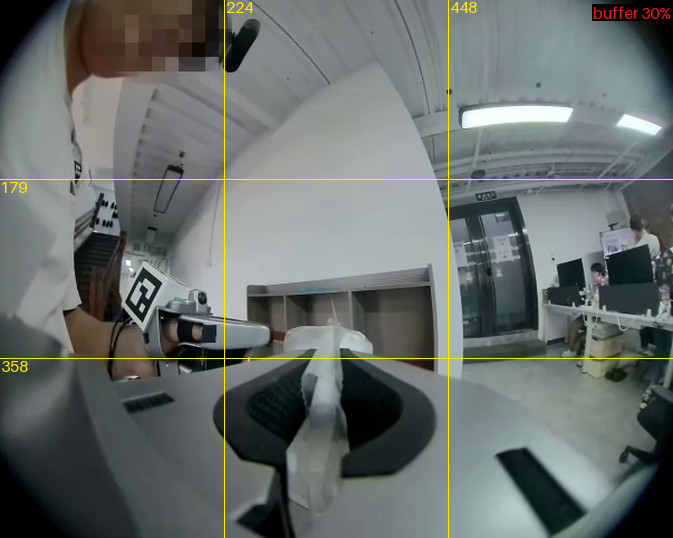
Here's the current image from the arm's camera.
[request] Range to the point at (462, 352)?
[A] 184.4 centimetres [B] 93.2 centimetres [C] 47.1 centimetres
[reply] C
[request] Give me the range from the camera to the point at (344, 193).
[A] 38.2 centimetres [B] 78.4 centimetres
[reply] B
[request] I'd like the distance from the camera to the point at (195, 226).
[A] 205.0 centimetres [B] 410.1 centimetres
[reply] A
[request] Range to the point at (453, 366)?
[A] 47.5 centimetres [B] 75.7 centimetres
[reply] A
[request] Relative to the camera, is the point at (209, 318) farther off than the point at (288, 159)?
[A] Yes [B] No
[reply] B
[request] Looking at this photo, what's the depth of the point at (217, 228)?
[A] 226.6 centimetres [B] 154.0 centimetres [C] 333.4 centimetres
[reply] B
